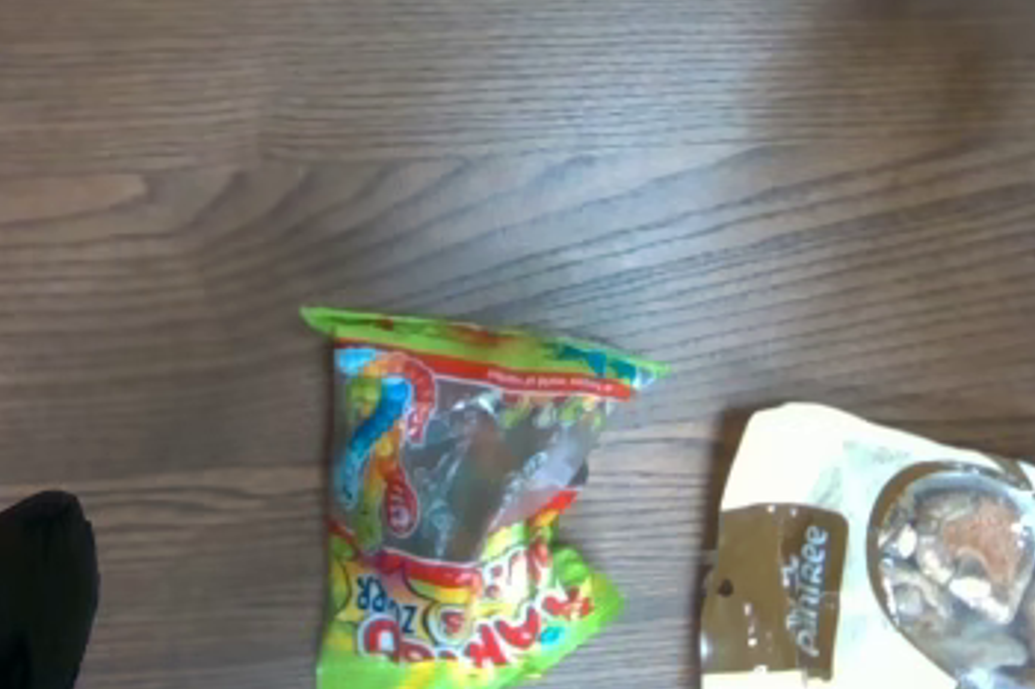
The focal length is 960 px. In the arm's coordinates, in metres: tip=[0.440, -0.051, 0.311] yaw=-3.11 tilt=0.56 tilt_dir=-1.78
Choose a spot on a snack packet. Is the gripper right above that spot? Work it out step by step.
Snack packet: pixel (474, 403)
Spot straight below the gripper: (476, 353)
Error right in the image ≈ -0.001 m
Error up in the image ≈ -0.018 m
Image right, in the arm's axes = (cos(yaw), sin(yaw)) = (cos(-3.11), sin(-3.11)) = (-1.000, -0.032)
Image up, in the arm's axes = (-sin(yaw), cos(yaw)) = (0.032, -1.000)
Move = error right · image right + error up · image up = -0.001 · (-1.000, -0.032) + (-0.018) · (0.032, -1.000) = (0.000, 0.018) m
Goal = tip + move = (0.440, -0.051) + (0.000, 0.018) = (0.440, -0.033) m
Length of the move = √(0.000² + 0.018²) = 0.018 m
Lined up (within 0.02 m)? 0.018 < 0.02, so yes
